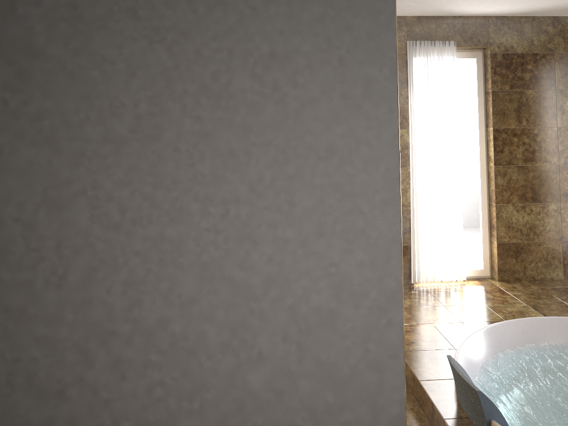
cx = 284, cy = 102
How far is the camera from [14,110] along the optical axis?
0.57 metres

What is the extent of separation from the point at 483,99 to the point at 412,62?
2.71 feet

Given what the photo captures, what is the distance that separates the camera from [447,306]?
386 cm

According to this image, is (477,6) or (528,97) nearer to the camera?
(477,6)

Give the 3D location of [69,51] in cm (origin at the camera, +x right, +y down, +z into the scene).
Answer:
(-26, -6, 57)

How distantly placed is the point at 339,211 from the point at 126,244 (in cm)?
26

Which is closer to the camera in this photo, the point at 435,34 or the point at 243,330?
the point at 243,330

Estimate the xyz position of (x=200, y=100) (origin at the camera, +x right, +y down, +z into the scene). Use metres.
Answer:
(-0.10, 0.00, 0.58)

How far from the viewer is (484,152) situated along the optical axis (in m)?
4.62

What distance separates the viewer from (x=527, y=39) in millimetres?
4599

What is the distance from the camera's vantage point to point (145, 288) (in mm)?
566

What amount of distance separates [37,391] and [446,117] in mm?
4332

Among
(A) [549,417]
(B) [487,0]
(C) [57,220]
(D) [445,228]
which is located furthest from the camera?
(D) [445,228]

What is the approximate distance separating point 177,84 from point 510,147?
15.0 feet

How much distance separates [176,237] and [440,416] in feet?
7.42

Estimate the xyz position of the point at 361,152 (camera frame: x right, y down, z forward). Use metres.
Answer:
(0.10, 0.06, 0.59)

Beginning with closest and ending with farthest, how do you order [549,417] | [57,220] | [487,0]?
[57,220], [549,417], [487,0]

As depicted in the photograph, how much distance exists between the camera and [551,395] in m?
2.43

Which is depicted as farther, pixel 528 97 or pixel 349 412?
pixel 528 97

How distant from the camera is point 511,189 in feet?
14.8

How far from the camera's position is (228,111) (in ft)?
1.91

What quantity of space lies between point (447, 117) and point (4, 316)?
4.36 metres

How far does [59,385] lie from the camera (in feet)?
1.82
